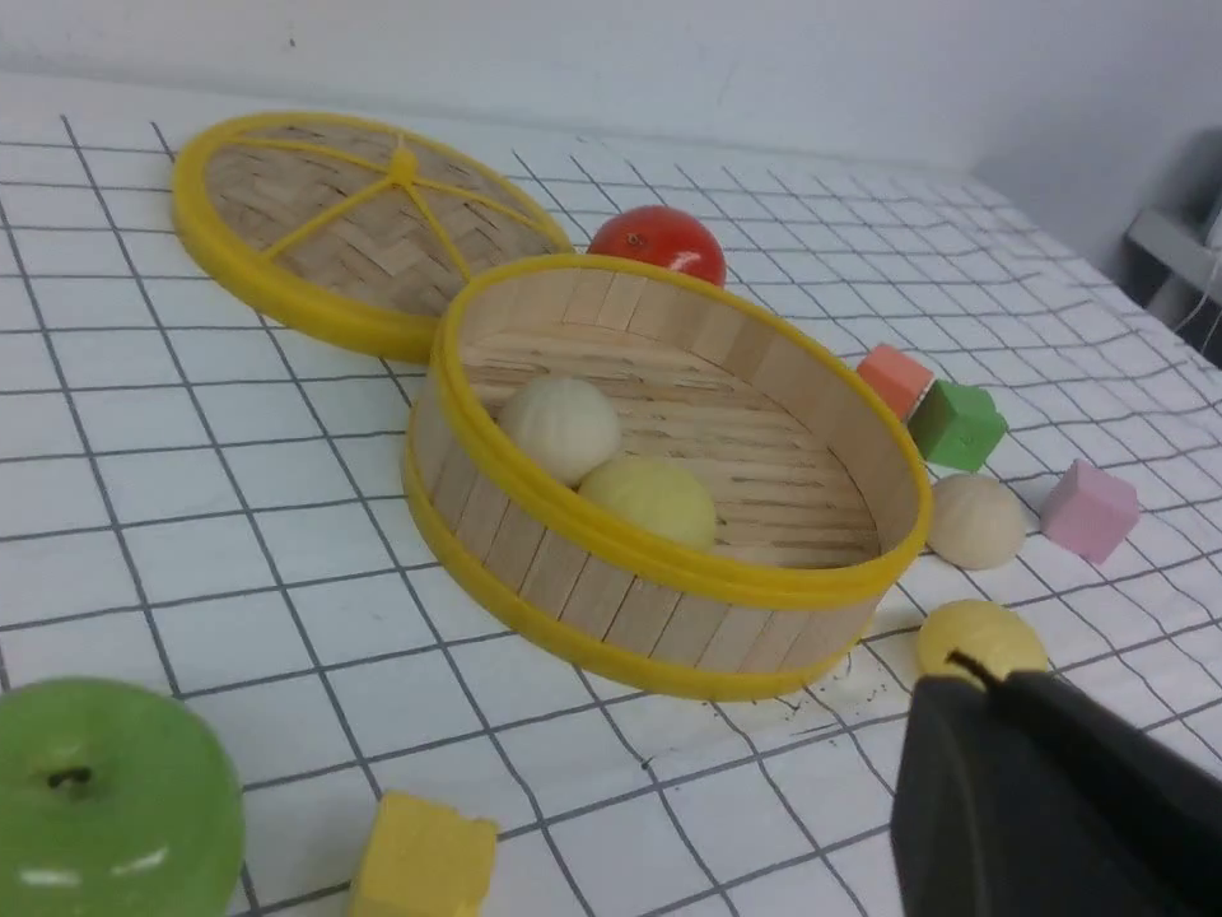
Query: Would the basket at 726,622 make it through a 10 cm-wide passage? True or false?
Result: false
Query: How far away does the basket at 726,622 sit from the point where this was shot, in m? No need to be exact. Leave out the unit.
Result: 0.41
